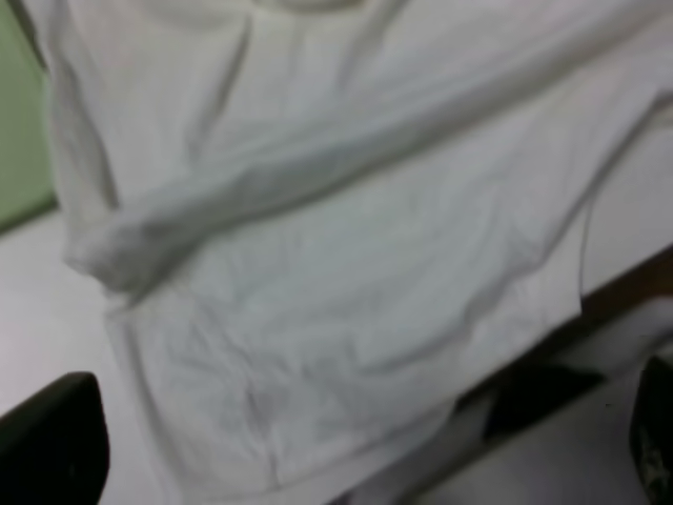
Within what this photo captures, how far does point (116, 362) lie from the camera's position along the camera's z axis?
34.8 centimetres

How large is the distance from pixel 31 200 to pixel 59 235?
2.8 cm

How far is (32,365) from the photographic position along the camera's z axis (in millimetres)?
346

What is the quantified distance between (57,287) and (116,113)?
11.3 cm

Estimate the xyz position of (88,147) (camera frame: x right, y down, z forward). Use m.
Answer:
(-0.151, -0.065, 0.383)

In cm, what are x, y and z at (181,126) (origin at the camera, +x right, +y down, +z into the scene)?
(-9.9, -7.9, 39.2)

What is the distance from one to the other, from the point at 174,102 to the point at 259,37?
0.219 ft

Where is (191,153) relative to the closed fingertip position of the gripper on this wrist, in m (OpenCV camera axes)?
(-0.095, -0.092, 0.263)

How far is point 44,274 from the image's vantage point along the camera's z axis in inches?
14.17

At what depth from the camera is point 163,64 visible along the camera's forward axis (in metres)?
0.41

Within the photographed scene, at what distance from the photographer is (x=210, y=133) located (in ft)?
1.28

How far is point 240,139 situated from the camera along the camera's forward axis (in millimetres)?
388

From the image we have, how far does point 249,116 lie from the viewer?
0.39 m

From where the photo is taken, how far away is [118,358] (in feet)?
1.12

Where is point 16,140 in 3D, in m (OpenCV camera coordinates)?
(-0.194, -0.069, 0.383)

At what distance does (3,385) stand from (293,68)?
242mm

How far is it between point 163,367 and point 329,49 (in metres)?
0.21

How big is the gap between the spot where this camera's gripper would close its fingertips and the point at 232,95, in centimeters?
31.0

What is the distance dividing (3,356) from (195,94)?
0.19m

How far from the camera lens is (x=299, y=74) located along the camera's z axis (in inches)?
15.37
